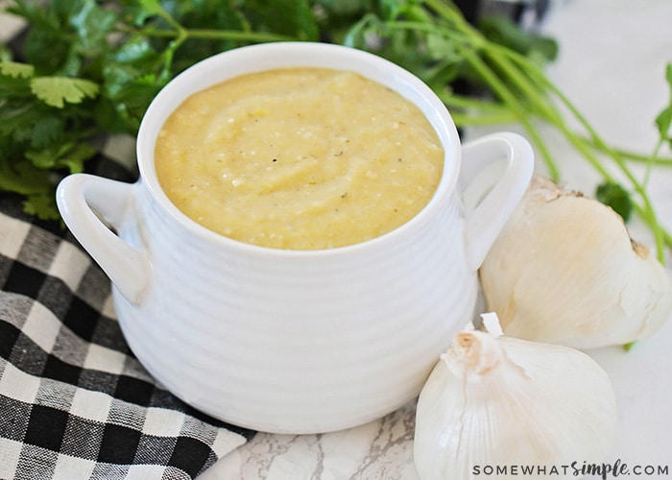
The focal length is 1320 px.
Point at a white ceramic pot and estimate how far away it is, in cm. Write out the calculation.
Position in the image: (295, 297)
Endpoints: (114, 293), (483, 254)
Size in pixels = √((483 − 114)² + (293 − 254)²) = 371 px
Actual size ≈ 11.6 cm
Distance = focal length × actual size / size in pixels = 1320 × 11.6 / 371 = 41.3 cm
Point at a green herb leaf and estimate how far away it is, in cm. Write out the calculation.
Position in the image: (62, 90)
Endpoints: (31, 89), (97, 90)
Size in pixels = √((97 − 31)² + (90 − 89)²) = 66 px
Actual size ≈ 2.4 cm
Distance = focal length × actual size / size in pixels = 1320 × 2.4 / 66 = 48.0 cm
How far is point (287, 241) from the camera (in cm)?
39.5
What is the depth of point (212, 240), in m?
0.391
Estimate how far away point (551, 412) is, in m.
0.401
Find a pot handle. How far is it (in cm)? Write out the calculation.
Position in the image: (499, 192)
Endpoints: (473, 269), (507, 132)
Size in pixels = √((507 − 473)² + (269 − 132)²) = 141 px
Actual size ≈ 4.6 cm
Distance = focal length × actual size / size in pixels = 1320 × 4.6 / 141 = 43.1 cm
